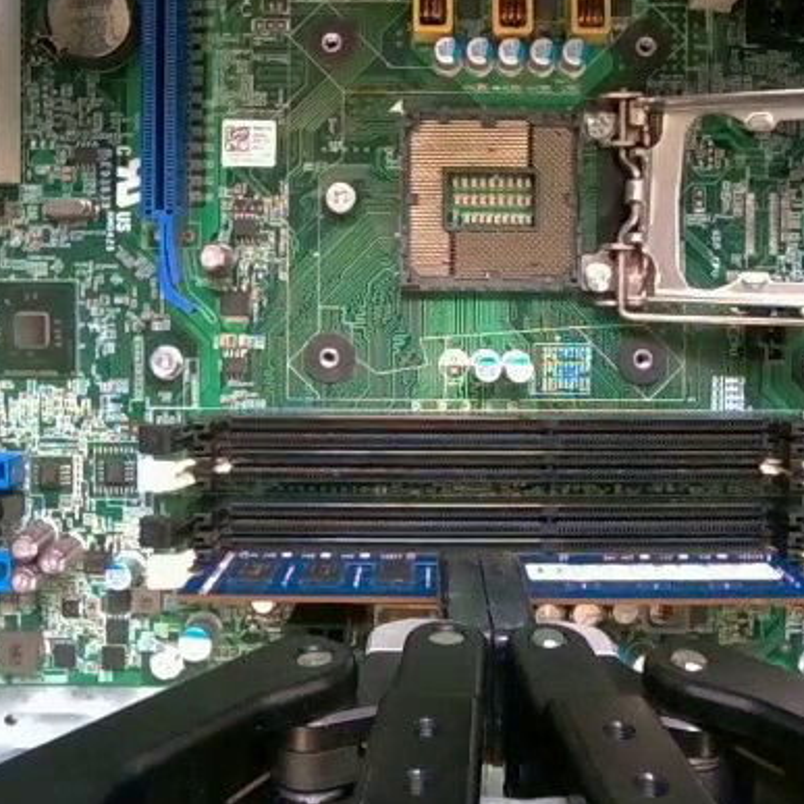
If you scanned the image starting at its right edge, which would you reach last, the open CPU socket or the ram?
The ram.
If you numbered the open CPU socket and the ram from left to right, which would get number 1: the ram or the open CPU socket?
The ram.
